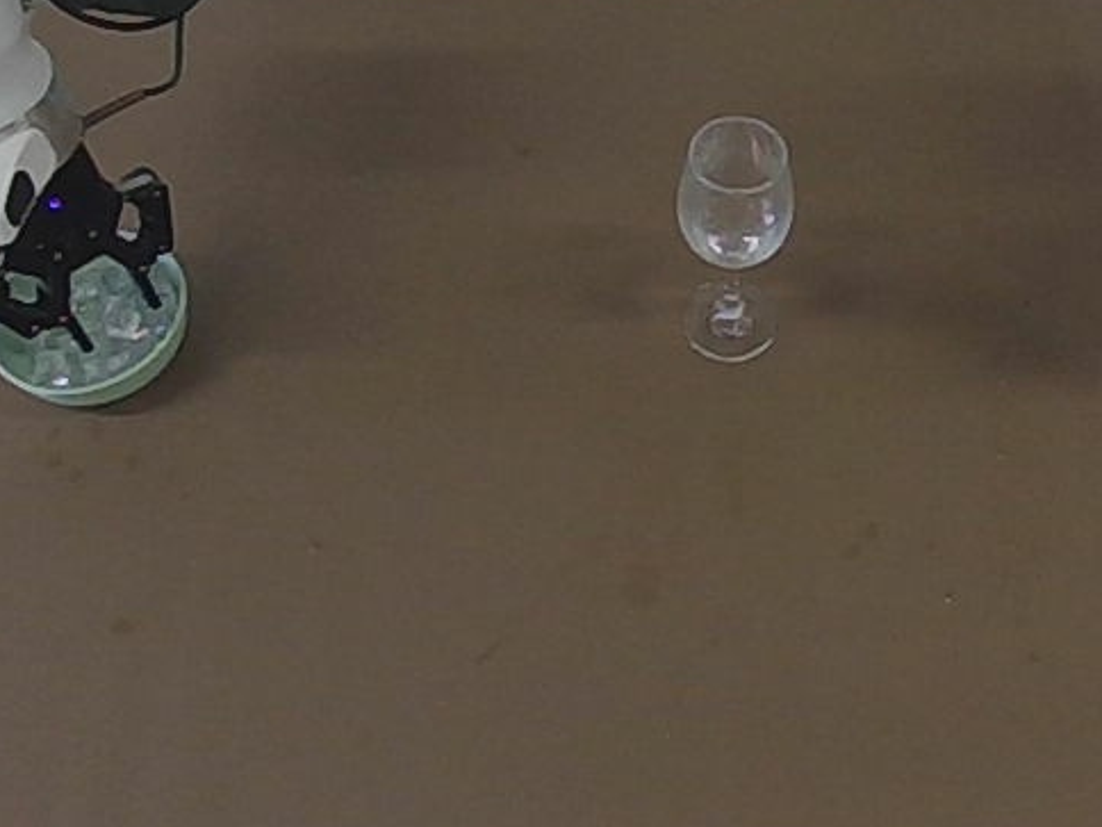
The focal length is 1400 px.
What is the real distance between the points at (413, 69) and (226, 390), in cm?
32.4
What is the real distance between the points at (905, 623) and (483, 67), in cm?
57.8
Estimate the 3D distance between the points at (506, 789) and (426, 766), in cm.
5.1
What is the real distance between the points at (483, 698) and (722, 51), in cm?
57.6
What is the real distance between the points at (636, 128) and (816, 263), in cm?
19.3
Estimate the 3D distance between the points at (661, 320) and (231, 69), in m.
0.44
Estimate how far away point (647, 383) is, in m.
1.00
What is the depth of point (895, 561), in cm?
92.9
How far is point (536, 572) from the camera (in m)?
0.92
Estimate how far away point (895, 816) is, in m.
0.84
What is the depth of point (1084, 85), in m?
1.18
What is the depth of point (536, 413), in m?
0.99
